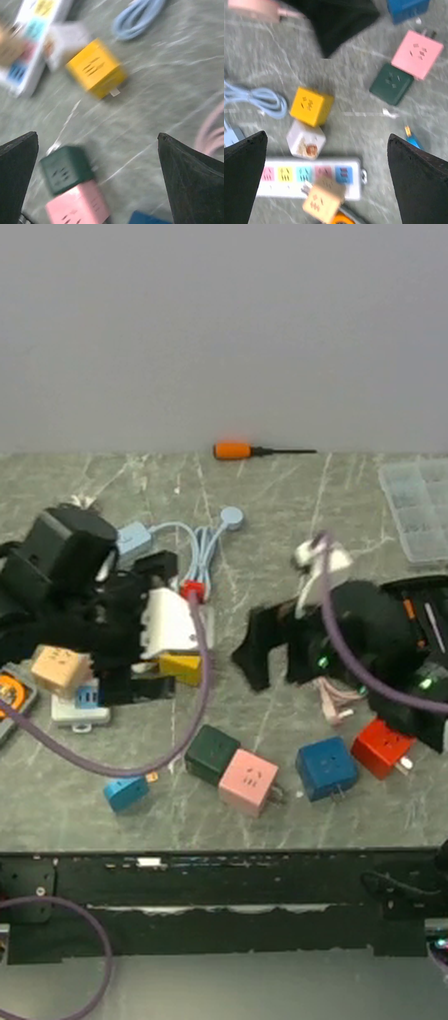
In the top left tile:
Along the camera's viewing axis, the spot at pixel column 95, row 50 is 29.5 centimetres out.
Between the spot at pixel column 40, row 57 and the spot at pixel column 66, row 51, the lens is nearest to the spot at pixel column 66, row 51.
Between the spot at pixel column 58, row 184 and the spot at pixel column 149, row 13, the one lying at greater depth is the spot at pixel column 149, row 13.
From the look of it, the spot at pixel column 204, row 46 is 31.8 centimetres from the camera.
Measured from the camera, the spot at pixel column 89, row 77 is 29.1 centimetres away.
